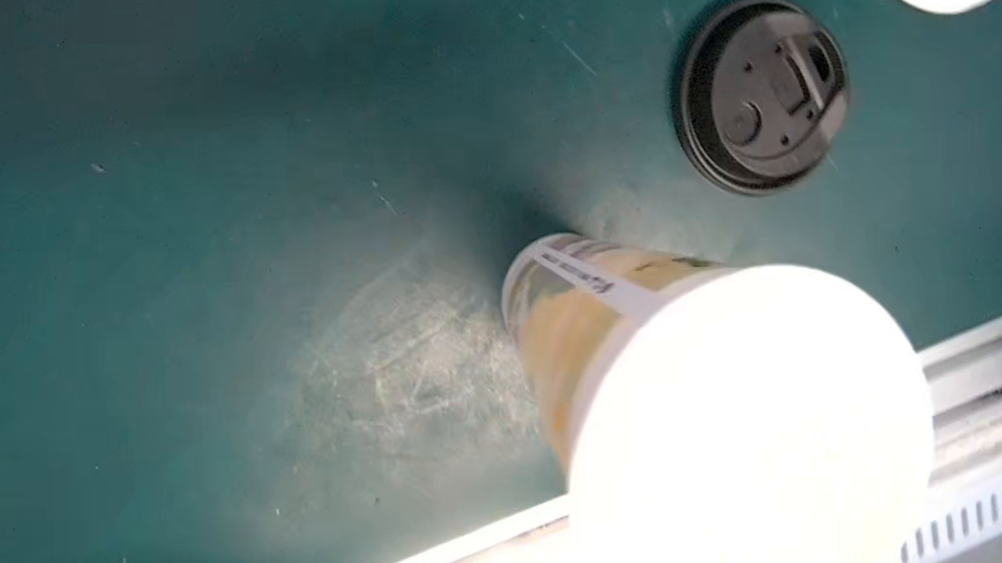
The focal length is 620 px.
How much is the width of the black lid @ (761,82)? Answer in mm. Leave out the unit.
84
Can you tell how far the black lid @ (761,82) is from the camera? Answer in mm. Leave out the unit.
298
